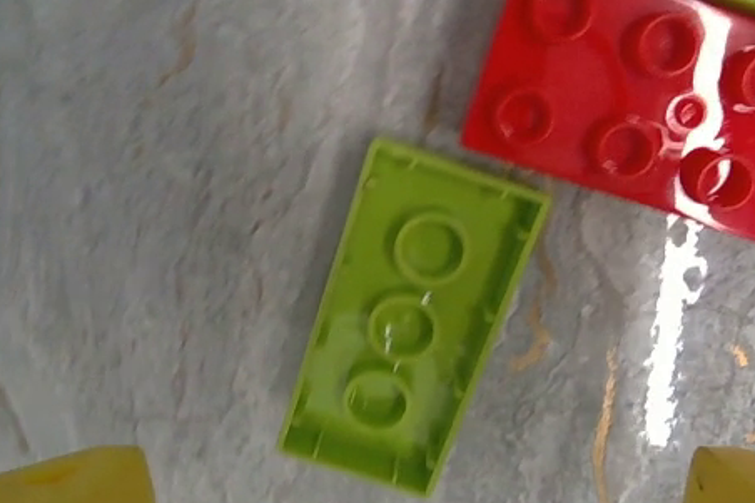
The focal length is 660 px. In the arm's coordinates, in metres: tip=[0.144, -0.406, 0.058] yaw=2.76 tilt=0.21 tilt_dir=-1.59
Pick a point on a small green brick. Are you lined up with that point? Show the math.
Small green brick: pixel (413, 315)
Going straight down, the gripper lands at: (429, 375)
Gap right in the picture ≈ -0.003 m
Gap up in the picture ≈ 0.013 m
Picture right, in the arm's axes = (cos(yaw), sin(yaw)) = (cos(2.76), sin(2.76)) = (-0.928, 0.372)
Picture up, in the arm's axes = (-sin(yaw), cos(yaw)) = (-0.372, -0.928)
Move = gap right · picture right + gap up · picture up = -0.003 · (-0.928, 0.372) + 0.013 · (-0.372, -0.928) = (-0.002, -0.013) m
New position = tip + move = (0.144, -0.406) + (-0.002, -0.013) = (0.142, -0.419) m
Length of the move = √((-0.002)² + (-0.013)²) = 0.013 m
Lined up (within 0.02 m)? 0.013 < 0.02, so yes
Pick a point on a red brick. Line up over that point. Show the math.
Red brick: pixel (690, 96)
Going straight down, the gripper lands at: (429, 375)
Gap right in the picture ≈ 0.039 m
Gap up in the picture ≈ 0.052 m
Picture right, in the arm's axes = (cos(yaw), sin(yaw)) = (cos(2.76), sin(2.76)) = (-0.928, 0.372)
Picture up, in the arm's axes = (-sin(yaw), cos(yaw)) = (-0.372, -0.928)
Move = gap right · picture right + gap up · picture up = 0.039 · (-0.928, 0.372) + 0.052 · (-0.372, -0.928) = (-0.056, -0.034) m
New position = tip + move = (0.144, -0.406) + (-0.056, -0.034) = (0.088, -0.440) m
Length of the move = √((-0.056)² + (-0.034)²) = 0.066 m
Lined up before moving (within 0.02 m)? 0.066 ≥ 0.02, so no
